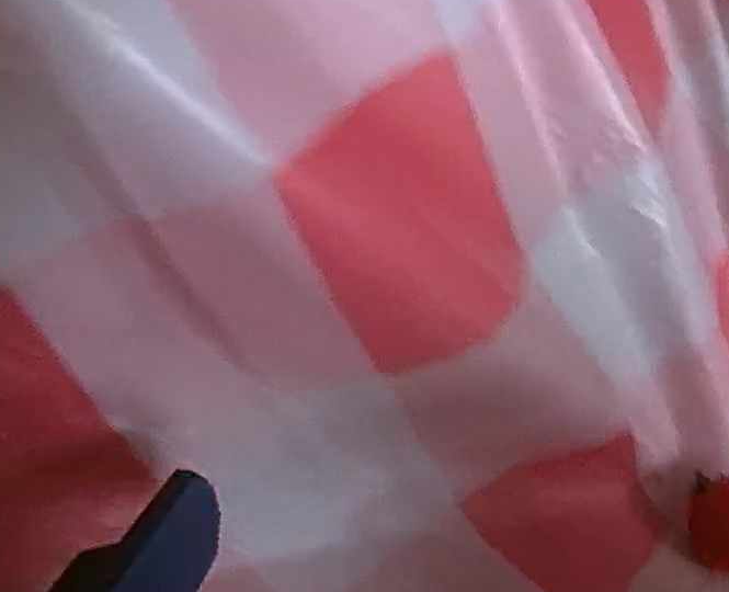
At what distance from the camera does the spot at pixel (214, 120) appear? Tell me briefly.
The camera sees the spot at pixel (214, 120) at a depth of 4.1 inches.
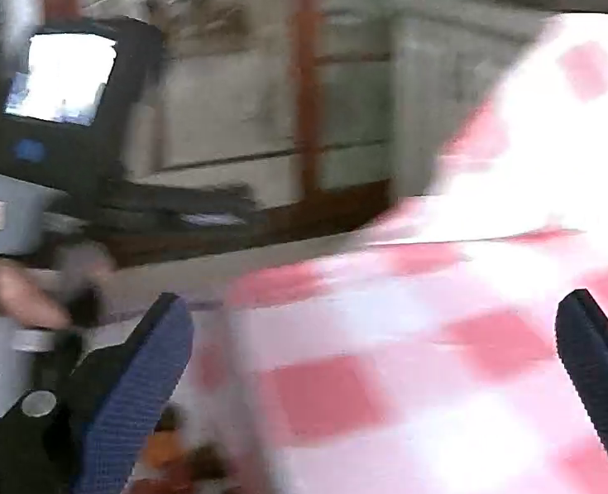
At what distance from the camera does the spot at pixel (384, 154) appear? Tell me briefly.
The camera sees the spot at pixel (384, 154) at a depth of 71.1 inches.
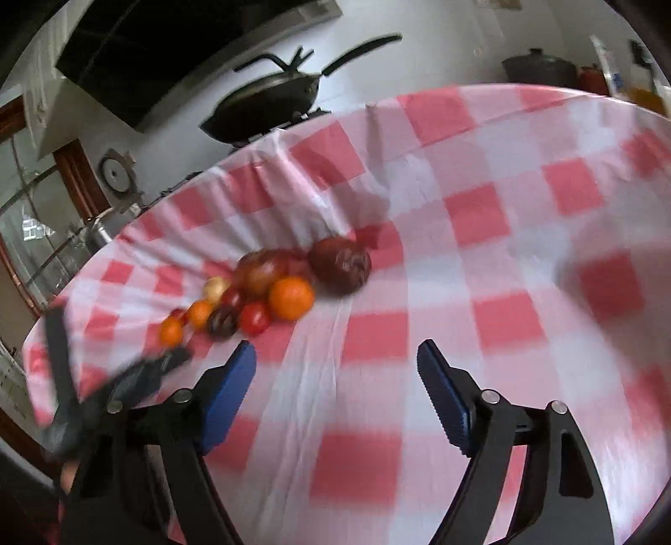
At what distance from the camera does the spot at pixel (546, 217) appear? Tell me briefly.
The camera sees the spot at pixel (546, 217) at a depth of 7.0 inches.
